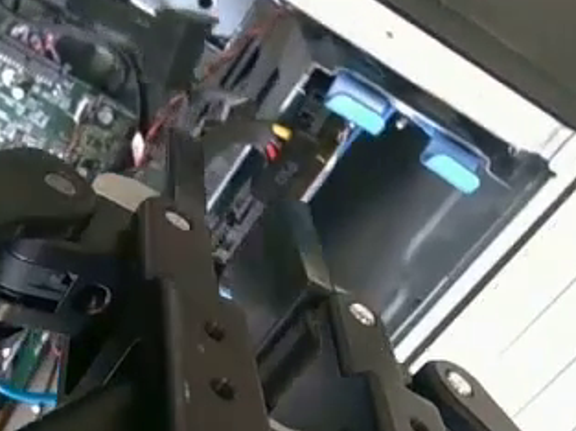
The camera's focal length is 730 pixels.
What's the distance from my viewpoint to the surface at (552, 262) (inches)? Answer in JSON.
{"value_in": 15.9}

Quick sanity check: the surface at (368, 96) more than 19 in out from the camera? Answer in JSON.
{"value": false}

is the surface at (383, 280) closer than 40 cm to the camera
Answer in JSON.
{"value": true}

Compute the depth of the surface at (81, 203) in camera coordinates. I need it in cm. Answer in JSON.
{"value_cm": 10.8}

